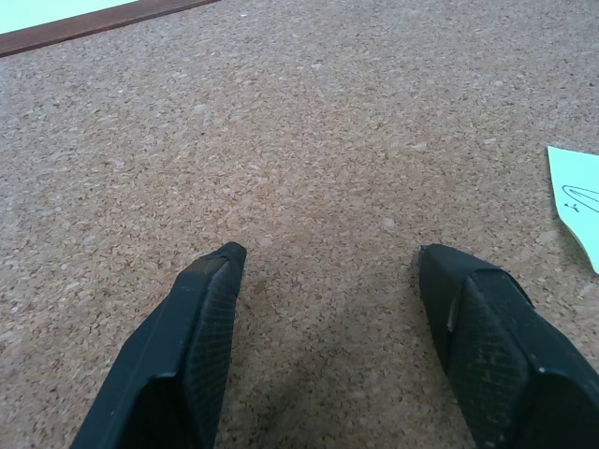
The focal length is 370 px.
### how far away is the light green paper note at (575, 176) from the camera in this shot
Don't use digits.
Twelve centimetres

